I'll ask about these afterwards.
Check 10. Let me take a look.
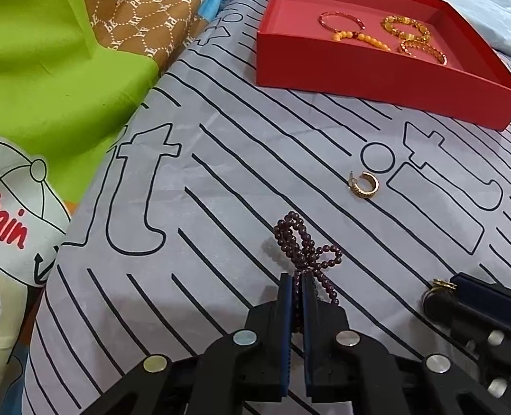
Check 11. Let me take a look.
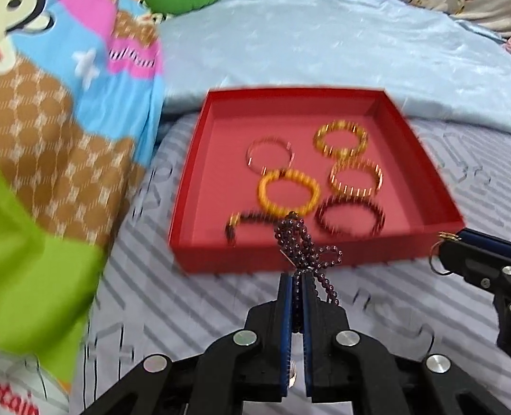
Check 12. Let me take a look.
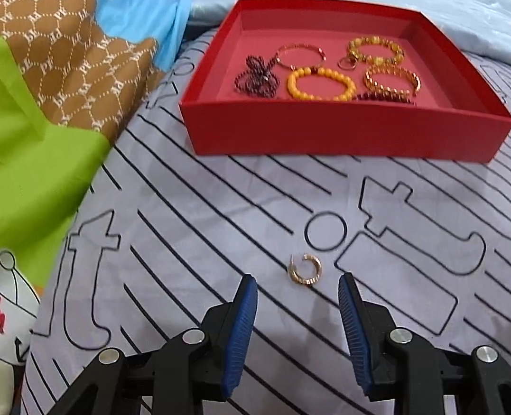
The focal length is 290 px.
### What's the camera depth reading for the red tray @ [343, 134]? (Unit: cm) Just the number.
18.0

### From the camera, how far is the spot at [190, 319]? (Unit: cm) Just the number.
14.7

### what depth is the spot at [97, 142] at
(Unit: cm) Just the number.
22.9

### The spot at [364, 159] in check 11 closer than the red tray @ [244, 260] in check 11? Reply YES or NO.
NO

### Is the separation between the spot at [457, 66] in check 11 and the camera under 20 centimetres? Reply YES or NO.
NO

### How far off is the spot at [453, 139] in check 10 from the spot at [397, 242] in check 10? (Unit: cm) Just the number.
11.5

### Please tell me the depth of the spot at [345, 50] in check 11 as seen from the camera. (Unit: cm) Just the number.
47.1

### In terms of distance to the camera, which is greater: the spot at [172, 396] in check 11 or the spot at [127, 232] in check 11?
spot at [127, 232] in check 11

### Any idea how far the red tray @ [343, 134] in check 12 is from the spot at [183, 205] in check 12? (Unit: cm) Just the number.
11.5

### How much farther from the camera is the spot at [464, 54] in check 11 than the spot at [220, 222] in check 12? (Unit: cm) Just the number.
36.3

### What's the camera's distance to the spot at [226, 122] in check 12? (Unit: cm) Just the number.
18.1

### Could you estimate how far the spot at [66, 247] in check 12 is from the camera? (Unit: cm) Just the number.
17.7

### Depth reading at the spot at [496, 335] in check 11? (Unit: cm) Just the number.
17.2

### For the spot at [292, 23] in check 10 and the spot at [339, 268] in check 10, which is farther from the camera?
spot at [292, 23] in check 10

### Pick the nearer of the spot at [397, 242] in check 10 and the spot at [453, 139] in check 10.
spot at [397, 242] in check 10

